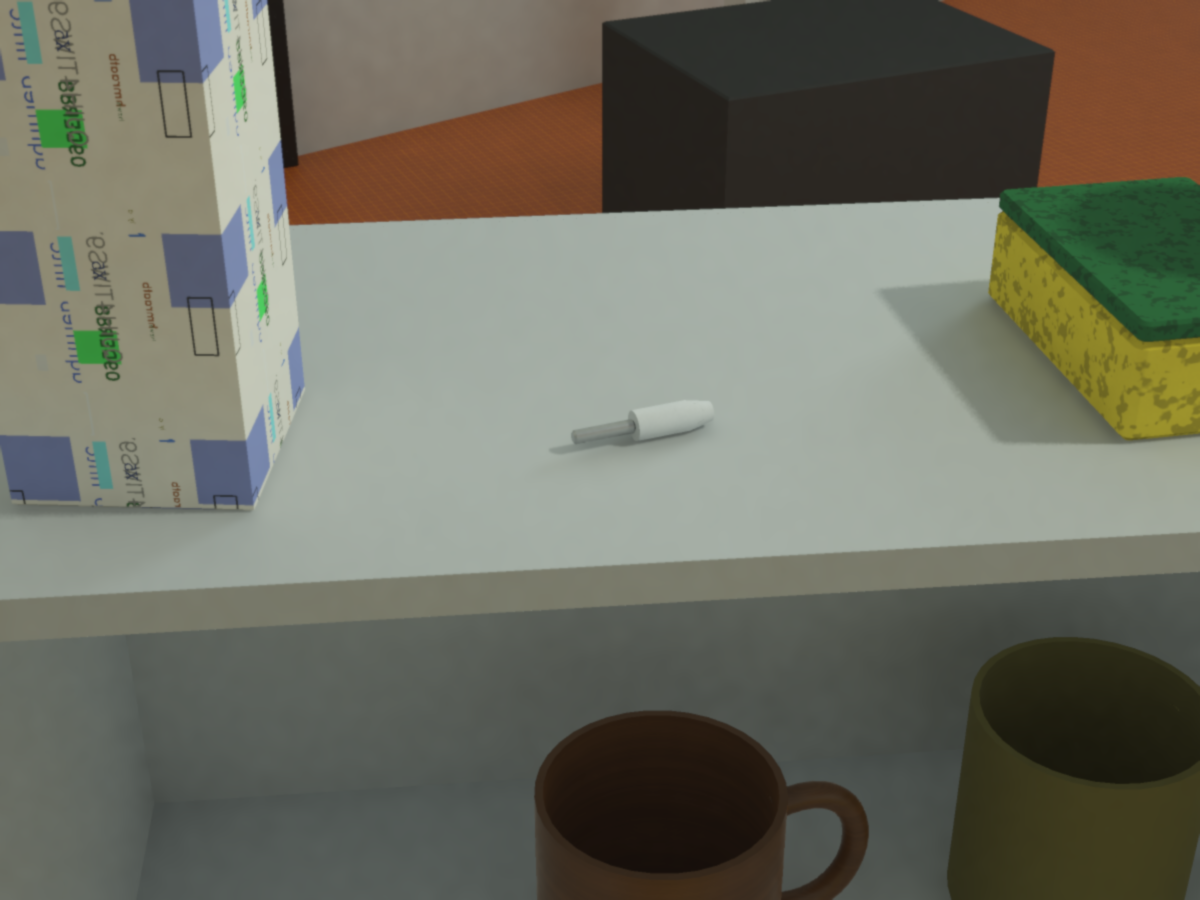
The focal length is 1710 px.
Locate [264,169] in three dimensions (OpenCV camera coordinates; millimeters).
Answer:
(-87, -73, 441)

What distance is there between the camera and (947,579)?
0.430m

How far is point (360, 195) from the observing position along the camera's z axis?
12.522ft

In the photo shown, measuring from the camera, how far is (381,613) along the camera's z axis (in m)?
0.418

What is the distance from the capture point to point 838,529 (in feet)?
1.416

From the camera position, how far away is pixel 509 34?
4276mm

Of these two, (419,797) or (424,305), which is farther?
(419,797)

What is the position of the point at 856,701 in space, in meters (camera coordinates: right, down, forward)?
(0.110, 0.108, 0.735)

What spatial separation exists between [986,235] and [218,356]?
0.296 m

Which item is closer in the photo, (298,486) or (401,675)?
(298,486)

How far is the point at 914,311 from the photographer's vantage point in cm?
54.4

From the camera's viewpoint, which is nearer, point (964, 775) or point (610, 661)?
point (964, 775)

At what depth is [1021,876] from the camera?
0.628m

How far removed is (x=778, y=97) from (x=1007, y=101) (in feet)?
1.574

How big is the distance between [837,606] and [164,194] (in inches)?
15.39

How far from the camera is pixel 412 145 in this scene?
161.42 inches

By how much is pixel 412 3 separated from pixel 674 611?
3.582 metres

